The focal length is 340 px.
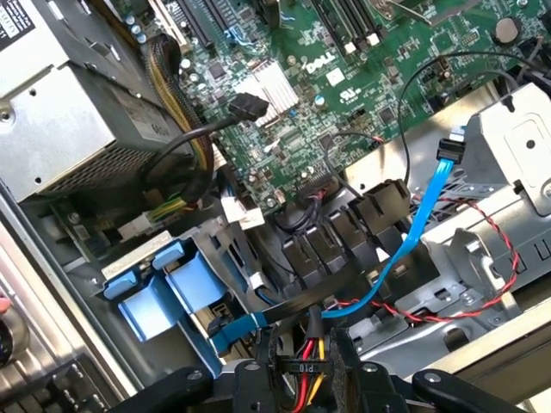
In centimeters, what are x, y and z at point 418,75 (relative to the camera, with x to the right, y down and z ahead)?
(13.0, -12.2, 30.3)

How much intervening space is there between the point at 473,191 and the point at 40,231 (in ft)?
0.955

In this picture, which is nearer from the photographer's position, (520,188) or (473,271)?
(473,271)

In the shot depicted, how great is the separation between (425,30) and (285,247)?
0.232m

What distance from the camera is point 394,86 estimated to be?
305 mm

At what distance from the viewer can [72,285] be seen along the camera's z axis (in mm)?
181

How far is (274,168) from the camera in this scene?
0.315 metres

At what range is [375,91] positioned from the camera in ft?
1.004

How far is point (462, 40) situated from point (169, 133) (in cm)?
27.0

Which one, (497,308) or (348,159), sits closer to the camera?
(497,308)

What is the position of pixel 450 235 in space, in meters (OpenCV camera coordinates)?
(0.125, 0.018, 0.239)

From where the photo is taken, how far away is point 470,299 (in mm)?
217

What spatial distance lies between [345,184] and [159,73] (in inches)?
6.47

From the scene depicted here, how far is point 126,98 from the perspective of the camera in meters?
0.221

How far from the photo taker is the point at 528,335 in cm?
17.3

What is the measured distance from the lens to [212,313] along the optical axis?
7.60 inches

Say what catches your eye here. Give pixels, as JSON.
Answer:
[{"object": "light-blue flat data cable", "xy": [420, 225]}]

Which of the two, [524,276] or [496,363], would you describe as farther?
[524,276]
